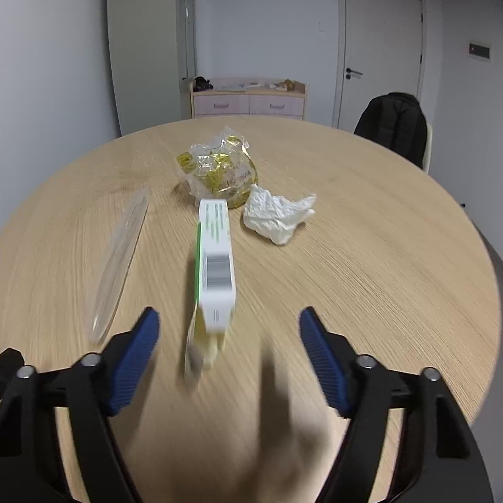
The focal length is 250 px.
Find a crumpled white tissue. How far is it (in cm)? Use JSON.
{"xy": [278, 218], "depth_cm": 21.8}
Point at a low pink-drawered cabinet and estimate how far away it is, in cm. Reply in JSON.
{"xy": [248, 98], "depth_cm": 144.8}
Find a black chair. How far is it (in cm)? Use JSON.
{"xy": [395, 126], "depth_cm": 72.9}
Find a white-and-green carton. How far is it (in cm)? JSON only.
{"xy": [216, 266], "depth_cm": 13.3}
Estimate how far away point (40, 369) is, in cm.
13.4
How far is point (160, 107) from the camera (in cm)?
114.1
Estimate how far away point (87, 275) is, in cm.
21.0
